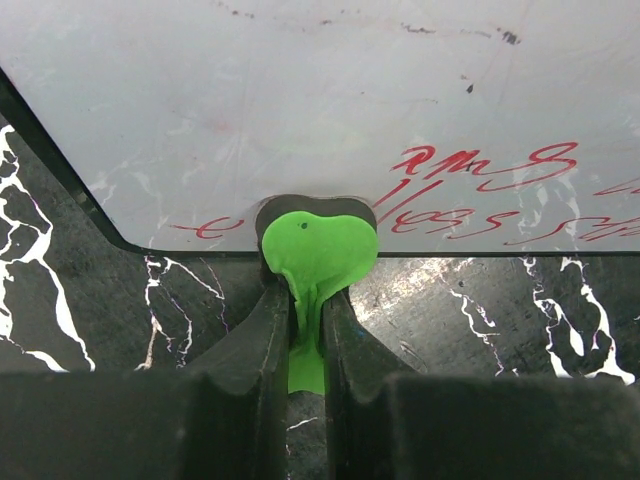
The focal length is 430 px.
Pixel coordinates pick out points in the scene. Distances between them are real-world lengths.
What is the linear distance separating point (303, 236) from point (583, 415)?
0.303ft

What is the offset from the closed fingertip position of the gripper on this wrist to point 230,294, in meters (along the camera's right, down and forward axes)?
(-0.036, 0.006, 0.051)

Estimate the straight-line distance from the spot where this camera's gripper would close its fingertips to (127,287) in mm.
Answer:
94

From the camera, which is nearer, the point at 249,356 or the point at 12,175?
the point at 249,356

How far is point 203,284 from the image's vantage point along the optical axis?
198mm

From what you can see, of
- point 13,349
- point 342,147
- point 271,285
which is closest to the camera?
point 342,147

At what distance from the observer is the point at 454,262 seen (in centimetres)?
21.4

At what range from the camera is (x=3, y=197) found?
187 millimetres

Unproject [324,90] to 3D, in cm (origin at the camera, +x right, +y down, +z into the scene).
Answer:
(0.1, -3.2, 9.4)

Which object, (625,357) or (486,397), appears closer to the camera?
(486,397)

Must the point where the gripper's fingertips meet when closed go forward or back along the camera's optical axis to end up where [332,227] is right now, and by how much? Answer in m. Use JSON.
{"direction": "back", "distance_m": 0.029}

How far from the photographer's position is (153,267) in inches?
7.69

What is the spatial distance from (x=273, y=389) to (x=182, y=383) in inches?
1.94

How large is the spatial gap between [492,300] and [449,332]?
27 millimetres

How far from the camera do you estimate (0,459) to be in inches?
1.15

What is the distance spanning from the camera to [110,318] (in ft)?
0.632

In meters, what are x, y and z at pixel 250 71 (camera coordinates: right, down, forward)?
(-0.014, -0.035, 0.089)

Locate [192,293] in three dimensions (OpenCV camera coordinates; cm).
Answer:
(-5.9, 2.5, 19.7)

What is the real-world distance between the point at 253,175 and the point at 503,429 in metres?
0.100

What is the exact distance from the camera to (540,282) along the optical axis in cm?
22.1

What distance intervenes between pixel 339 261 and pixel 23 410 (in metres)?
0.097

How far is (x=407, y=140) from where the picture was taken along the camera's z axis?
10.9 centimetres

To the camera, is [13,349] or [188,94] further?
[13,349]

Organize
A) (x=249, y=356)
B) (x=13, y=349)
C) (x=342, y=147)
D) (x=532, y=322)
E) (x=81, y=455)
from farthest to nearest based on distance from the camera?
1. (x=532, y=322)
2. (x=13, y=349)
3. (x=342, y=147)
4. (x=249, y=356)
5. (x=81, y=455)

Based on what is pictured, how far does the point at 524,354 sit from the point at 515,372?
0.010 m

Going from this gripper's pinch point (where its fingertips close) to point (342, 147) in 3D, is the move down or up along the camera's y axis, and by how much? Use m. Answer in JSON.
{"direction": "up", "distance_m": 0.043}

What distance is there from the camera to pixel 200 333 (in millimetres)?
198
